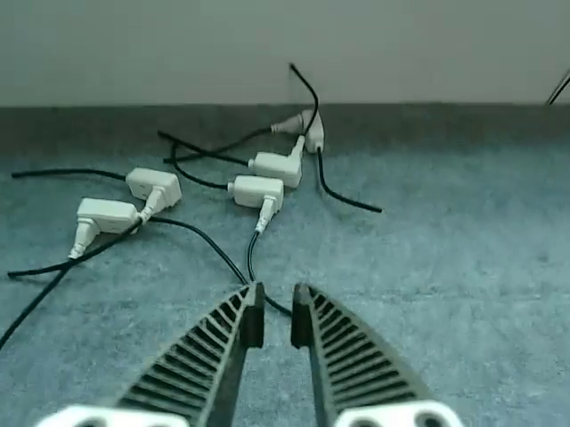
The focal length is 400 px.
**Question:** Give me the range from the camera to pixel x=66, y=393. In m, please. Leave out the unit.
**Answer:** 0.307

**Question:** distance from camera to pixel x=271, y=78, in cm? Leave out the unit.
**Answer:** 53.7

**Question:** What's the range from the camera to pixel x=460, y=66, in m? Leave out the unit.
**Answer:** 0.548

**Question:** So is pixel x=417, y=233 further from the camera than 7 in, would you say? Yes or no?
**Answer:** Yes.

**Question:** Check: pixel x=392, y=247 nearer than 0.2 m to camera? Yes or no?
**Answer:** No.

